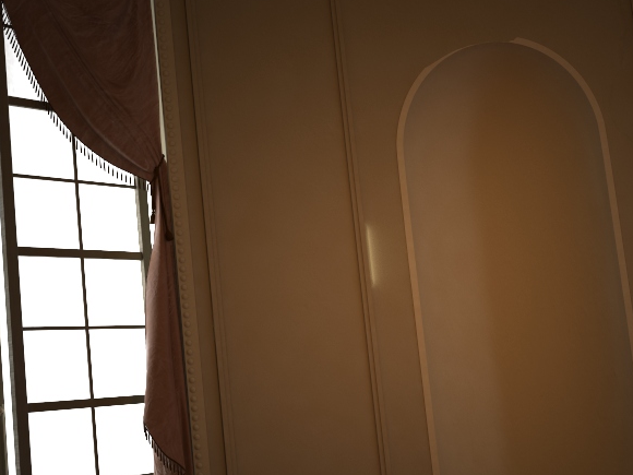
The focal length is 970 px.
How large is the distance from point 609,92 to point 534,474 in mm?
1839

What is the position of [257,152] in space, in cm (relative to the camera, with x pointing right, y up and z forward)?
(-26, 37, 432)

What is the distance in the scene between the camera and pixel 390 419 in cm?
417

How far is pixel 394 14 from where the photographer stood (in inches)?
179

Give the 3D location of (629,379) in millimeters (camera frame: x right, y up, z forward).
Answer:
(1401, -635, 4216)

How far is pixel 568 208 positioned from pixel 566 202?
0.03 m

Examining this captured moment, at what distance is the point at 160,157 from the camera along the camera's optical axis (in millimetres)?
4217

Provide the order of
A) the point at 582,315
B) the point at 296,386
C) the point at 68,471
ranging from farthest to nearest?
the point at 582,315
the point at 296,386
the point at 68,471

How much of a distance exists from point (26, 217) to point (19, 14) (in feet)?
2.70

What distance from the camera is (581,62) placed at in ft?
14.4

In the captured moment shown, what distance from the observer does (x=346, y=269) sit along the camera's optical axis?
169 inches

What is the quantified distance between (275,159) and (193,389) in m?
1.07

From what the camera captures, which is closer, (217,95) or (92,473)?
(92,473)

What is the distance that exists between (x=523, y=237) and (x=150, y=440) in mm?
2067

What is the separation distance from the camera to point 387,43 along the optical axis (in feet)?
14.8

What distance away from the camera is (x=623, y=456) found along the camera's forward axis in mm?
4290

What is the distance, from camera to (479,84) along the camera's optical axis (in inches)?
187

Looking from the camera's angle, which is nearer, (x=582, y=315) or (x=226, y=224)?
(x=226, y=224)

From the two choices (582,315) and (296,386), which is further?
(582,315)

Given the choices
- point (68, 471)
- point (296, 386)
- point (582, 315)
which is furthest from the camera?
point (582, 315)

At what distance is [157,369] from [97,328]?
1.21 feet

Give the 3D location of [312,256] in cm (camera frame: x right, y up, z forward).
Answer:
(-1, -8, 427)

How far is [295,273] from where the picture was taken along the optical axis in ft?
13.9
